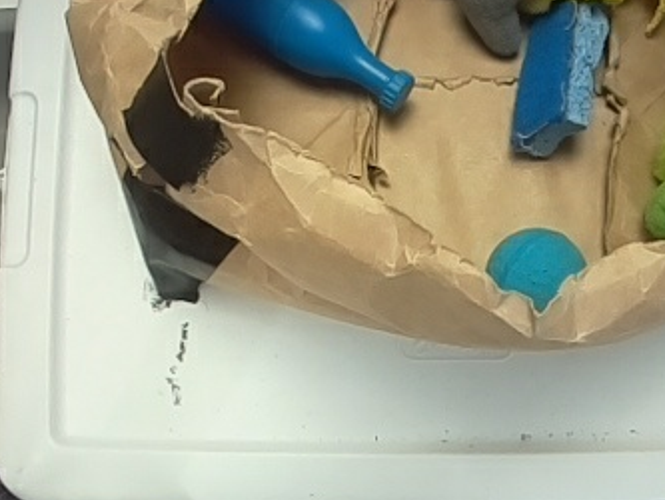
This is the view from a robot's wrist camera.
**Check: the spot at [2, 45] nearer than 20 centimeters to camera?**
No

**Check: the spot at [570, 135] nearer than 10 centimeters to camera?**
No

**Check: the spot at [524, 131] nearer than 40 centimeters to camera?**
Yes

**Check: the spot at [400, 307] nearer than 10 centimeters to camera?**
No

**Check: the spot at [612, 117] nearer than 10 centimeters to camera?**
No

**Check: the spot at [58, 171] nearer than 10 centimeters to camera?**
No

